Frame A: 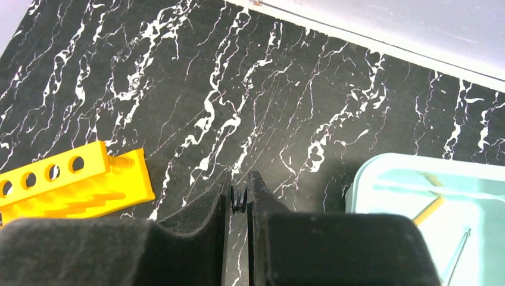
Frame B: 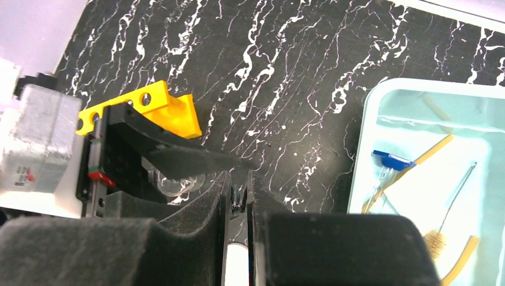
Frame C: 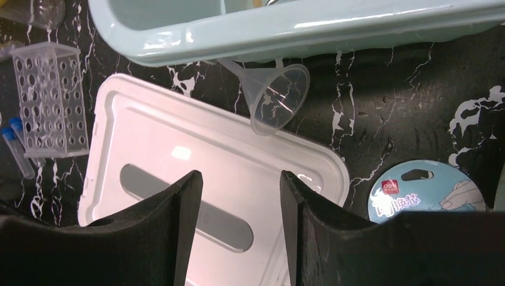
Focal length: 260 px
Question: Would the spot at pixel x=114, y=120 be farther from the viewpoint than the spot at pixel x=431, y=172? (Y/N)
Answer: Y.

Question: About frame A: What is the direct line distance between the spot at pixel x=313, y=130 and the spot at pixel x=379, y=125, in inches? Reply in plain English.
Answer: Straight-line distance, the spot at pixel x=313, y=130 to the spot at pixel x=379, y=125: 3.5 inches.

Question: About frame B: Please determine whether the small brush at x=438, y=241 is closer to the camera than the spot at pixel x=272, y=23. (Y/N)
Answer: Y.

